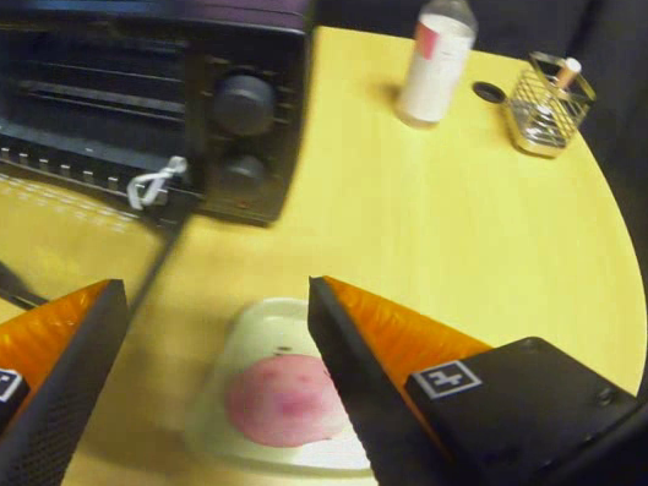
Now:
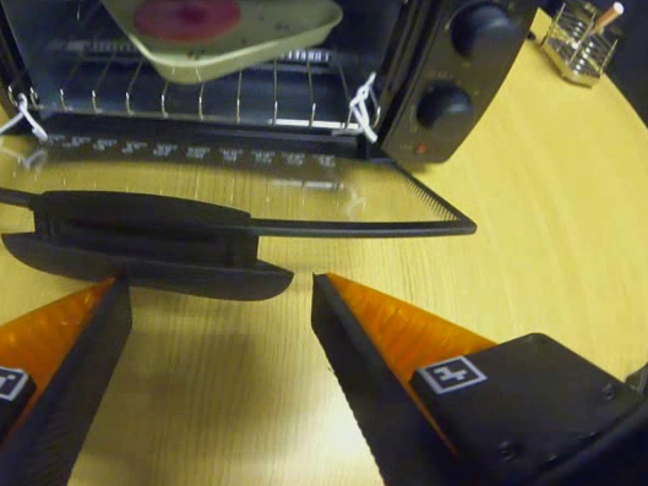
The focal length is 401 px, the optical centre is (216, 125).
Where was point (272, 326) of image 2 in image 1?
hidden
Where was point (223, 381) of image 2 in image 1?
hidden
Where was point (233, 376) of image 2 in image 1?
hidden
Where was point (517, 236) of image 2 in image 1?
hidden
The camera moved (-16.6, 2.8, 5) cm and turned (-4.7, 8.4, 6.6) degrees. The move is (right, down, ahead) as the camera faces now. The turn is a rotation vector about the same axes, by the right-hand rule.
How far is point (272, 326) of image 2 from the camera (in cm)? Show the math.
In image 1: hidden, so can't triangulate
Depth: about 19.2 cm
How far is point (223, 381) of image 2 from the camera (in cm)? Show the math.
In image 1: hidden, so can't triangulate
Depth: about 16.5 cm
